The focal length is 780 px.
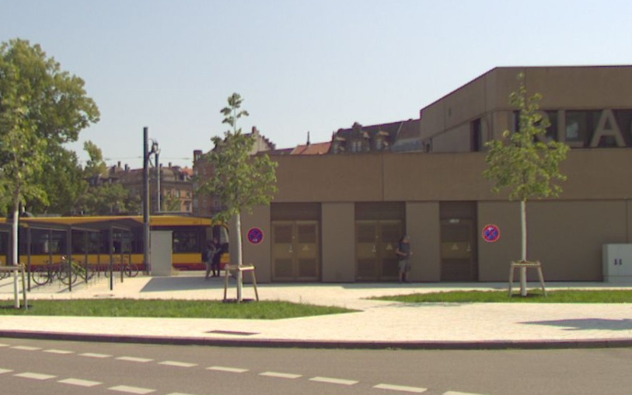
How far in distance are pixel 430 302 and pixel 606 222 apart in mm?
11340

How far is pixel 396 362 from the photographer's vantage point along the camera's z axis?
10202 mm

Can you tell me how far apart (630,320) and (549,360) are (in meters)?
5.66

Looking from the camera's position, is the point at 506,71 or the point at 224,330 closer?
the point at 224,330

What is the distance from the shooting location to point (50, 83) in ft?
227

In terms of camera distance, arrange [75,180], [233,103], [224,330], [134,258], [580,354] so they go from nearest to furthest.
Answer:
[580,354]
[224,330]
[233,103]
[134,258]
[75,180]

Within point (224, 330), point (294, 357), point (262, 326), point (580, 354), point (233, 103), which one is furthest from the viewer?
point (233, 103)

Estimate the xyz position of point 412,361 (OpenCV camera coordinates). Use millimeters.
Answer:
(1176, 2024, 10240)

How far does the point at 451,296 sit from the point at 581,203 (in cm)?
813

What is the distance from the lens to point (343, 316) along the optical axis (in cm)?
1734

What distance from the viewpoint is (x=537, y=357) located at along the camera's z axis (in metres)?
11.1

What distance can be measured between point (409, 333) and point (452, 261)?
16.6m

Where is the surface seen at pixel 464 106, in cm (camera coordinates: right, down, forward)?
(564, -348, 3278)

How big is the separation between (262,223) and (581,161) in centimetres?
1140

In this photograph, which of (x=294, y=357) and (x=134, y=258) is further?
(x=134, y=258)

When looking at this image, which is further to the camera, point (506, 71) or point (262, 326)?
point (506, 71)

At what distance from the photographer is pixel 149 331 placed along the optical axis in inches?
503

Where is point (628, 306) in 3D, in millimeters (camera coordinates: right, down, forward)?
(6952, 2456, 19596)

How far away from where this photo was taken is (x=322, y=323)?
15.4 metres

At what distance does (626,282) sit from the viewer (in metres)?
29.5

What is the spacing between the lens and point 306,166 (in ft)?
93.3

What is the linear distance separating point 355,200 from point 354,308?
932 cm

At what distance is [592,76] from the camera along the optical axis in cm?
3028
